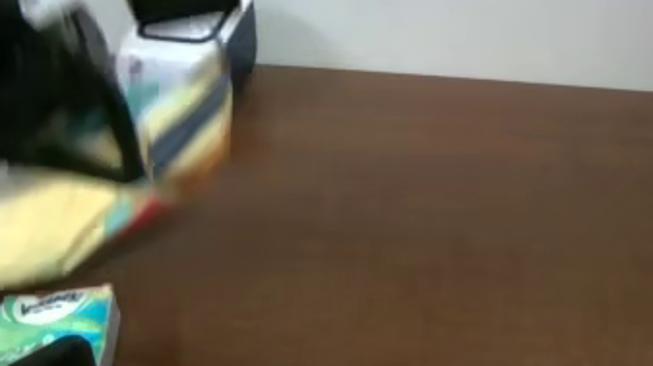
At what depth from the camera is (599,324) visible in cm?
33.4

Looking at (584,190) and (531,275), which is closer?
(531,275)

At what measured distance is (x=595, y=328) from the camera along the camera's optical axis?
0.332 m

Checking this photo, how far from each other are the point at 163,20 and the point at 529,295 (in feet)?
0.803

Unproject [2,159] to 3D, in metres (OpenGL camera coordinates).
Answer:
(-0.131, 0.010, -0.274)

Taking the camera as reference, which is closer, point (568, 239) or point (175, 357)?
point (175, 357)

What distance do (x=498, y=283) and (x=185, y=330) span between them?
177mm

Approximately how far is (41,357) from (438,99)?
0.519 metres

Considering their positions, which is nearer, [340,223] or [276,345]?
[276,345]

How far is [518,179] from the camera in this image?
460 mm

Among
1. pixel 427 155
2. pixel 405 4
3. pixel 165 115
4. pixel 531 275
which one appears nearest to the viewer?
pixel 165 115

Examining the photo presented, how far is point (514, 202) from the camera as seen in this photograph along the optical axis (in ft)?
1.423

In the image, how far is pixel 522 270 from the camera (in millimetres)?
374

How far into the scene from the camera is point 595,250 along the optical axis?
1.269 ft

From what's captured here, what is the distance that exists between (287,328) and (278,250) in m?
0.067

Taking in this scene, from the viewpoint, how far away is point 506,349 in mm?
324

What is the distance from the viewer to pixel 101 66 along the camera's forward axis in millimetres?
267

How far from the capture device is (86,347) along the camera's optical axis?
10.0 centimetres

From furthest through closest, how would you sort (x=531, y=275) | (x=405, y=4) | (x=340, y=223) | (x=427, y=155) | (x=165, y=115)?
(x=405, y=4) → (x=427, y=155) → (x=340, y=223) → (x=531, y=275) → (x=165, y=115)

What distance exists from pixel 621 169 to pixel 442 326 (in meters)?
0.226

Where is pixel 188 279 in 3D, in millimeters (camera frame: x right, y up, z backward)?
(-78, -56, -383)

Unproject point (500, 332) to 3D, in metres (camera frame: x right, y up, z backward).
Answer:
(0.094, -0.080, -0.333)

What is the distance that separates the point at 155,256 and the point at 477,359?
203 millimetres
